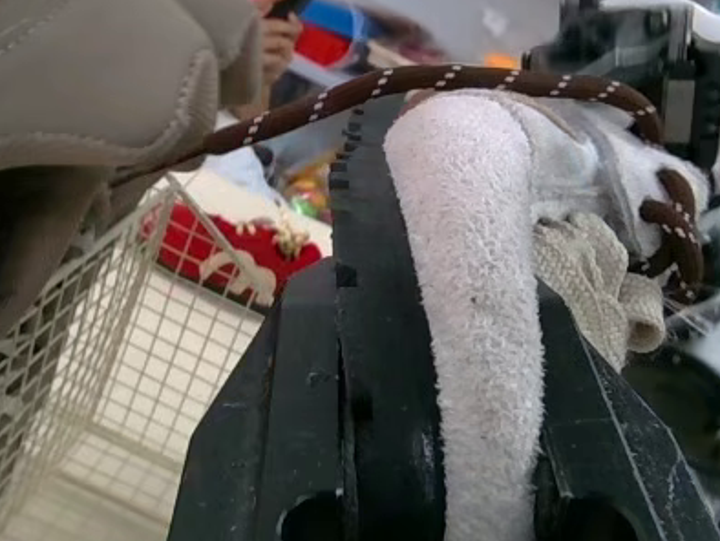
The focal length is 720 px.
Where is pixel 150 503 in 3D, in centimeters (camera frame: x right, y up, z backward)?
(-11.4, -12.7, -39.9)

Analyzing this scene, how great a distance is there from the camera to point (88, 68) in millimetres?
122

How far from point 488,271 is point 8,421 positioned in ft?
0.873

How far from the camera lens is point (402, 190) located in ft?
0.250

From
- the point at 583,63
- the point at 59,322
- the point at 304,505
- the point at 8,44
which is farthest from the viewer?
the point at 59,322

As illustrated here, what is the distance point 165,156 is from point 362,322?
2.98 inches

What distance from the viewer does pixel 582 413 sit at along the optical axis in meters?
0.063

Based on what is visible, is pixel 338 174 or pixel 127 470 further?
pixel 127 470

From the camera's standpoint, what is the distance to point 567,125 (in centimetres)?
11.0

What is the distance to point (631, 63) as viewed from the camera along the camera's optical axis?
20.2 centimetres

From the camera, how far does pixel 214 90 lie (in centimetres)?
14.2

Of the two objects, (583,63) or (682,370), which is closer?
(583,63)

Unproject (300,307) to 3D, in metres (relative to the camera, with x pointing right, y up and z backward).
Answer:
(-0.006, -0.004, -0.073)

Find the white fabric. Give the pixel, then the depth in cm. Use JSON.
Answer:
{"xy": [481, 329], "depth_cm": 6.4}

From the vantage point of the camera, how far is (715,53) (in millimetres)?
217

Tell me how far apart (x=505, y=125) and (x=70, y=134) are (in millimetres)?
78

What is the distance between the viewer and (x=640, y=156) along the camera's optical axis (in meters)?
0.122
